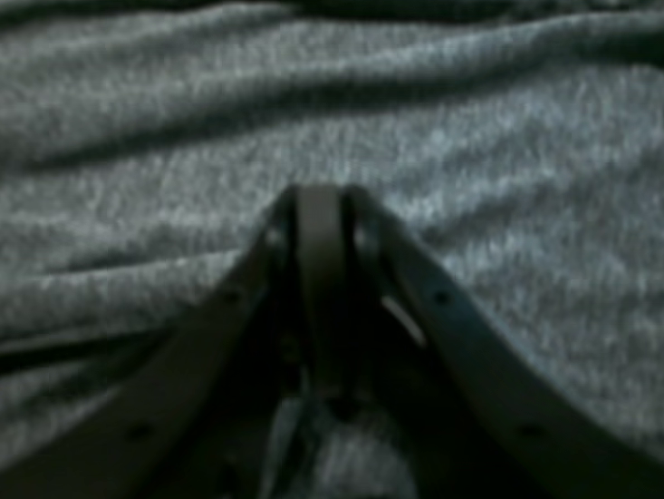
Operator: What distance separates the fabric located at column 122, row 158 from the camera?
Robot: Approximately 19.5 cm.
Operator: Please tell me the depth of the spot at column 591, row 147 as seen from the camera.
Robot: Approximately 19.4 cm.
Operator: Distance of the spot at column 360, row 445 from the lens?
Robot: Approximately 14.4 cm.
